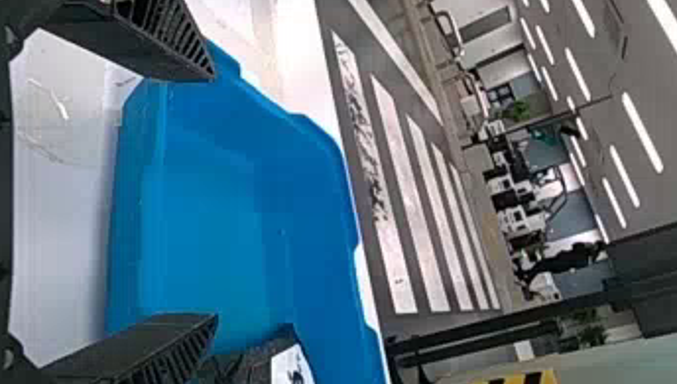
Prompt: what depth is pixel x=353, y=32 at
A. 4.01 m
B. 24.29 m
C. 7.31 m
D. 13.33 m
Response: A. 4.01 m

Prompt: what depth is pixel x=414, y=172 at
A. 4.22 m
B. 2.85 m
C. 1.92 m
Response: A. 4.22 m

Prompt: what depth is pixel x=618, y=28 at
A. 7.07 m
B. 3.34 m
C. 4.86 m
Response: C. 4.86 m

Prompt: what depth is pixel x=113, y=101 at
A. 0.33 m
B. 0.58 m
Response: A. 0.33 m

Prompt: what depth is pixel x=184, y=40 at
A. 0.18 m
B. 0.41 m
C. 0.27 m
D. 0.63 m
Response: A. 0.18 m

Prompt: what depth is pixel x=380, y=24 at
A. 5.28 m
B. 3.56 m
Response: A. 5.28 m

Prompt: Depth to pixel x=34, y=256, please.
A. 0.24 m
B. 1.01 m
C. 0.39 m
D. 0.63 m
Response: A. 0.24 m

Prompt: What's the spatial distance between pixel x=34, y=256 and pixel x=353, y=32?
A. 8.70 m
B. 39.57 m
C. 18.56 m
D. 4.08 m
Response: D. 4.08 m

